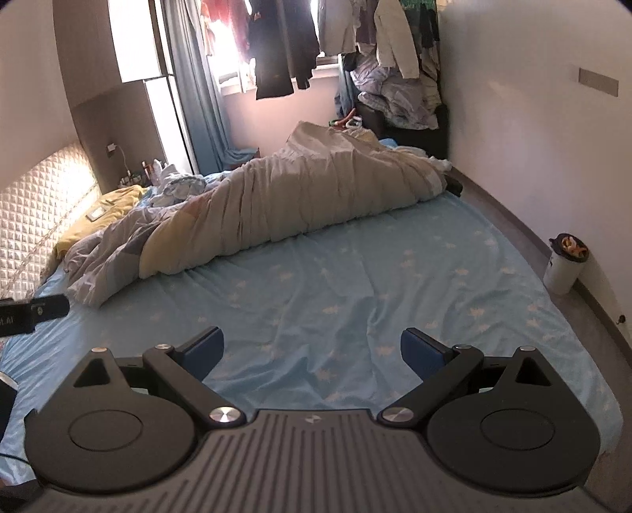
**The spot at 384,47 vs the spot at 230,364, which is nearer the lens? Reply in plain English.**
It's the spot at 230,364.

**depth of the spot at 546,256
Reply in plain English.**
The spot at 546,256 sits about 1.38 metres away.

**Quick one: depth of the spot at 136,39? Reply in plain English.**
Estimated at 1.31 metres.

